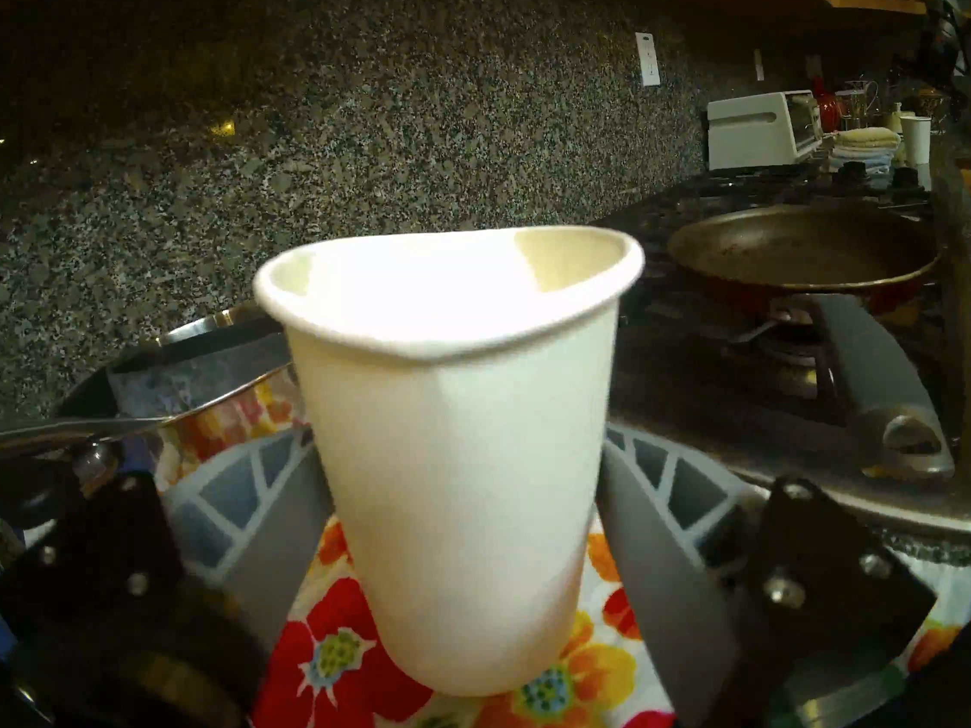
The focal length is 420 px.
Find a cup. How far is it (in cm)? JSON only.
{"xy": [436, 452], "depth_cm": 6.4}
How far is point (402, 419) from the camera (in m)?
0.062
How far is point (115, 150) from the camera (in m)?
0.344
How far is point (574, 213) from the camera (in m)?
0.746
